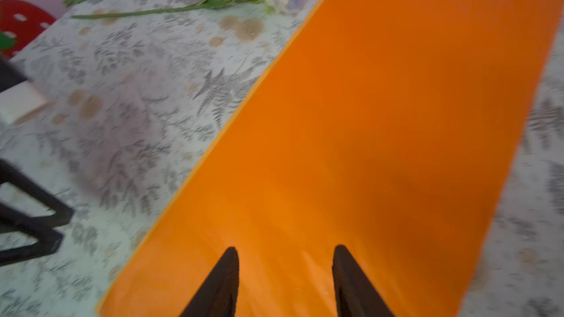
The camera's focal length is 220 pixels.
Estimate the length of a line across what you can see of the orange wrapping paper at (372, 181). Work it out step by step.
True size ≈ 29.4 cm
Edges: (223, 129), (490, 223)
Size in pixels = √((490 − 223)² + (223 − 129)²) = 283 px
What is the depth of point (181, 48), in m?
0.353
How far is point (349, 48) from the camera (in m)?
0.303
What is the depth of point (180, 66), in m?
0.339
